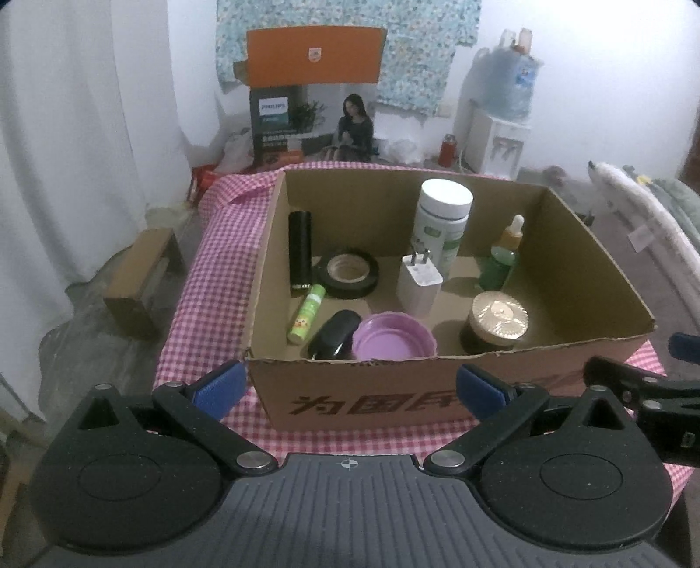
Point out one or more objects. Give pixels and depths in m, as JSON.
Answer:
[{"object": "green stick", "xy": [306, 312], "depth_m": 0.291}, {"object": "green dropper bottle", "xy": [501, 258], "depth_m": 0.306}, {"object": "black tube", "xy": [299, 250], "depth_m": 0.315}, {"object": "white charger plug", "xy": [418, 281], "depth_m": 0.283}, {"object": "purple dish", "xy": [393, 337], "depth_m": 0.287}, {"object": "printed carton", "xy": [312, 95], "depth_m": 0.924}]

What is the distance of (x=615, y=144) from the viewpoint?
60.08 inches

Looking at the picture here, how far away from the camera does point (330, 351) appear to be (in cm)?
26.7

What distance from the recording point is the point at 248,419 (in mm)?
231

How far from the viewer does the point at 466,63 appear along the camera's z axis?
4.389ft

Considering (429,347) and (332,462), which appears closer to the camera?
(332,462)

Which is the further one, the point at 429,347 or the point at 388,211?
the point at 388,211

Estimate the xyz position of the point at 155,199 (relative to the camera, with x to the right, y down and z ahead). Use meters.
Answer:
(-0.862, -0.390, 1.219)

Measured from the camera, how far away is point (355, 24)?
1193mm

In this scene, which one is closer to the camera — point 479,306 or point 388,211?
point 479,306

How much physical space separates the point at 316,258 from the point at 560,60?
1.925m

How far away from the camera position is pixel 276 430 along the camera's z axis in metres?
0.224

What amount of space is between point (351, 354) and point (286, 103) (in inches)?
37.34

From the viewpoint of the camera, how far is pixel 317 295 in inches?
12.15

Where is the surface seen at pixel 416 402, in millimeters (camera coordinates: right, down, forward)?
(40, 72, 196)

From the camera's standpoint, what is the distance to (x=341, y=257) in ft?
1.149

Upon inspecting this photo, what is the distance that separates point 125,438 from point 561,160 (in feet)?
7.524

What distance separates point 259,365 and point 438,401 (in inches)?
4.61
